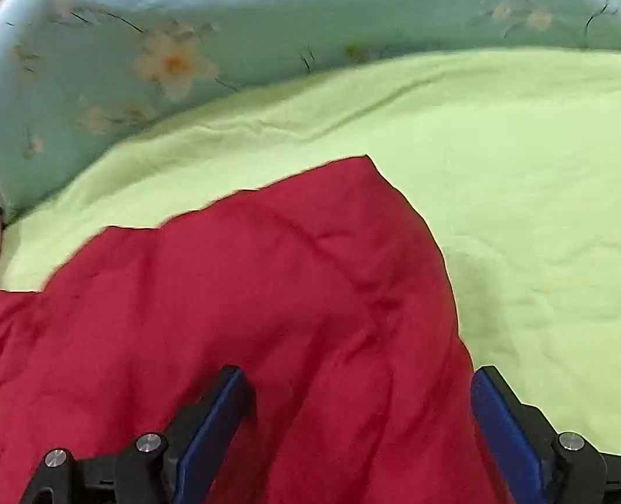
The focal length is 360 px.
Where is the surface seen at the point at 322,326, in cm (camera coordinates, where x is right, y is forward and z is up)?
(0.4, 12.7, -2.6)

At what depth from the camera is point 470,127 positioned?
0.859 ft

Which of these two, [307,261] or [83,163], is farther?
[83,163]

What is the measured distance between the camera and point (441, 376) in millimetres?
114

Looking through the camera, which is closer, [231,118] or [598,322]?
[598,322]

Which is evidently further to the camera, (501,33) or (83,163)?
(83,163)

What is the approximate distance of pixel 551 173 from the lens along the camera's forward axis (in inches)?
8.23

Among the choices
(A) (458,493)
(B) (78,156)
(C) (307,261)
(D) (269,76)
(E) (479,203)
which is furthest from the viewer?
(B) (78,156)

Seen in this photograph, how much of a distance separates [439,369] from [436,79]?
281 mm

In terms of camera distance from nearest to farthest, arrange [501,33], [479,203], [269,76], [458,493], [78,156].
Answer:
1. [458,493]
2. [479,203]
3. [501,33]
4. [269,76]
5. [78,156]

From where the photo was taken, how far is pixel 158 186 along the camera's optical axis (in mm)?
389

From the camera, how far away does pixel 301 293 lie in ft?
0.43

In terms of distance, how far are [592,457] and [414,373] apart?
6.8cm

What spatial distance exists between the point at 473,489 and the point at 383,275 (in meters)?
0.09

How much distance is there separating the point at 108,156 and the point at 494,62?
473 mm

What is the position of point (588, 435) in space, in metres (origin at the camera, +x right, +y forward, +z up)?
(0.129, 0.115, -0.086)

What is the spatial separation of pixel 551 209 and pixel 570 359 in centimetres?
10.3

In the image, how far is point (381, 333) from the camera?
125 mm

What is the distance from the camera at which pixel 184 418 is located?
8.3cm

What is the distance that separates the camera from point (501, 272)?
18.8 centimetres

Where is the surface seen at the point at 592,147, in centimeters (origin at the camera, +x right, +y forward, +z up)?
(21.3, 20.5, 8.6)

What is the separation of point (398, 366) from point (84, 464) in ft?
0.34

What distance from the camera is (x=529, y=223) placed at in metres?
0.20
